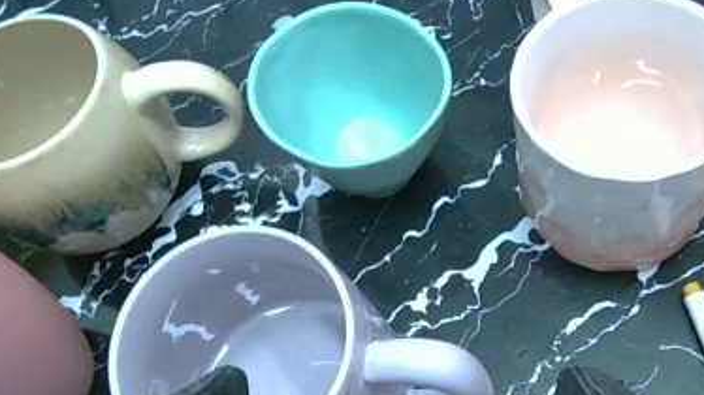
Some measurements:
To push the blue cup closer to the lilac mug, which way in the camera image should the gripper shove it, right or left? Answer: Left.
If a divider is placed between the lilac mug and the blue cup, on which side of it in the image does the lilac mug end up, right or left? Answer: Left.
